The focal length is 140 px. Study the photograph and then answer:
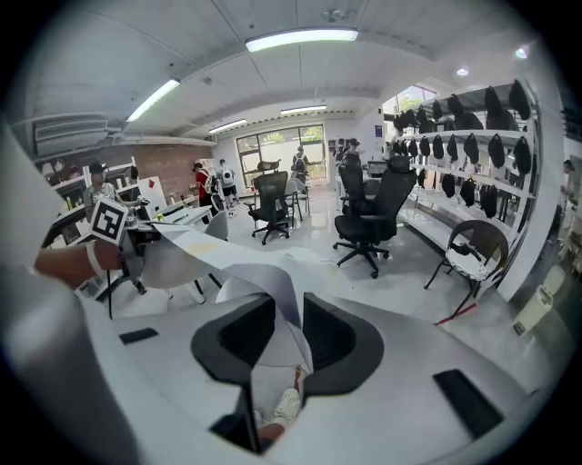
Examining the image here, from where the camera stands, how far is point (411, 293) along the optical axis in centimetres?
94.3

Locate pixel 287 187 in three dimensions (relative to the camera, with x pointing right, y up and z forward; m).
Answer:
(-0.040, 0.731, 2.441)

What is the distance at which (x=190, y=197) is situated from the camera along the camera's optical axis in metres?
3.639

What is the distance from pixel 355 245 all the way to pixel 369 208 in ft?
1.562

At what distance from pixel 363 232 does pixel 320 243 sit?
2.682ft

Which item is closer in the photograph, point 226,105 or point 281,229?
point 281,229

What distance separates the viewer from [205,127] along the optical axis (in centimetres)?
328.9

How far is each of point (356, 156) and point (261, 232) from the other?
6.283ft

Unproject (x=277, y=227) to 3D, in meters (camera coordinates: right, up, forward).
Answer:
(-0.205, 0.000, 2.287)

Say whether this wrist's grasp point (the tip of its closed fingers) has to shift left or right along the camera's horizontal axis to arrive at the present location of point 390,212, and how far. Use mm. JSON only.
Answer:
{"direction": "right", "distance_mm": 926}

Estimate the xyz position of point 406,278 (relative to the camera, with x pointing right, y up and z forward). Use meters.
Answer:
(1.189, -0.519, 1.097)

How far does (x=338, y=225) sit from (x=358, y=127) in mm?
4754

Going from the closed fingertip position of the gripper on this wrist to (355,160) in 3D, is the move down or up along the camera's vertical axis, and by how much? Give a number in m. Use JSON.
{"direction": "up", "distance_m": 0.799}

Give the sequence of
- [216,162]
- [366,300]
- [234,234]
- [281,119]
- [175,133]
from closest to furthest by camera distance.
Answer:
1. [366,300]
2. [234,234]
3. [175,133]
4. [281,119]
5. [216,162]

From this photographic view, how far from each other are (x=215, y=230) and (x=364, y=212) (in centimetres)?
157.6

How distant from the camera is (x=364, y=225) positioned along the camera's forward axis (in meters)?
1.246

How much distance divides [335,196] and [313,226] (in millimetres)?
2079

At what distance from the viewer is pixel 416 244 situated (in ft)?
4.913

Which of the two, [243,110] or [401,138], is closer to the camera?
[401,138]

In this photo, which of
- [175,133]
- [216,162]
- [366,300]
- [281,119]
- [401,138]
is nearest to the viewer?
[366,300]

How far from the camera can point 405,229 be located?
188.8 cm

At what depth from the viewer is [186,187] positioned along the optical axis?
3724mm

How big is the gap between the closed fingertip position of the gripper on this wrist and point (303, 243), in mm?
1865

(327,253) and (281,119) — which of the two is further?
(281,119)

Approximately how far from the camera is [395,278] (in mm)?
1139

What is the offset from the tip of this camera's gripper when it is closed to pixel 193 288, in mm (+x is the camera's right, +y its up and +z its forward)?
(-1023, -597, 1106)

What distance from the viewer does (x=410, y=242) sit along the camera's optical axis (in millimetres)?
1563
